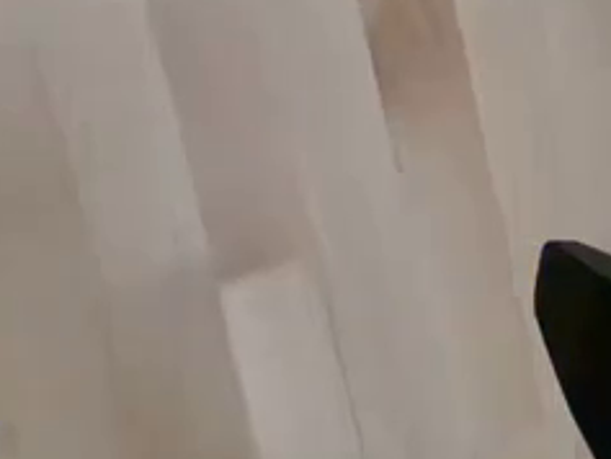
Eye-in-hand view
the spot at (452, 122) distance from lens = 392 mm
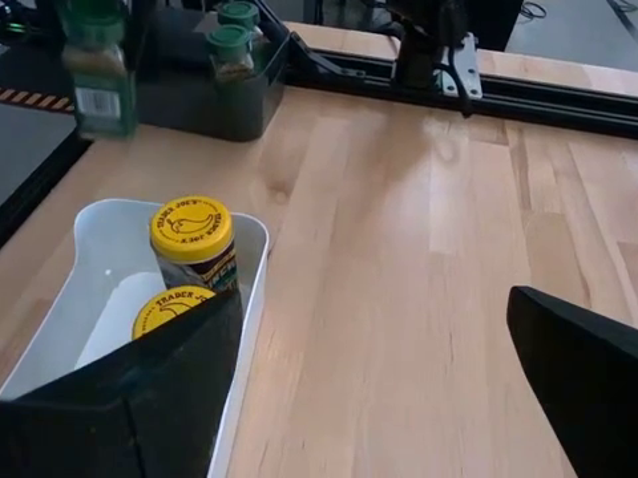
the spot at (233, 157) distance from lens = 477 mm
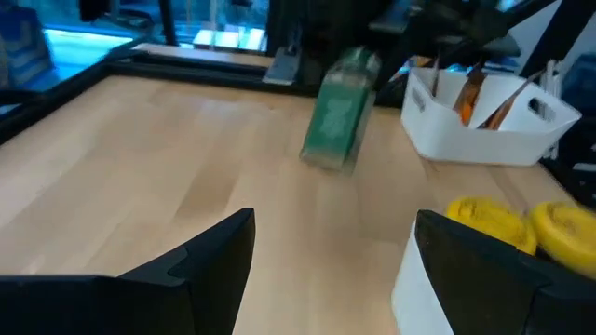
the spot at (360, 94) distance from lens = 252 mm
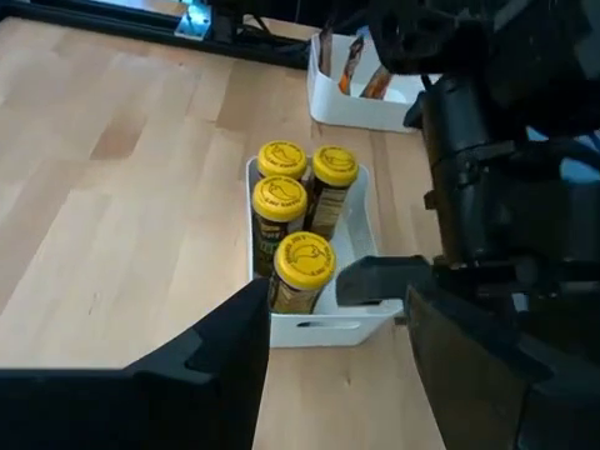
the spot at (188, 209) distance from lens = 482 mm
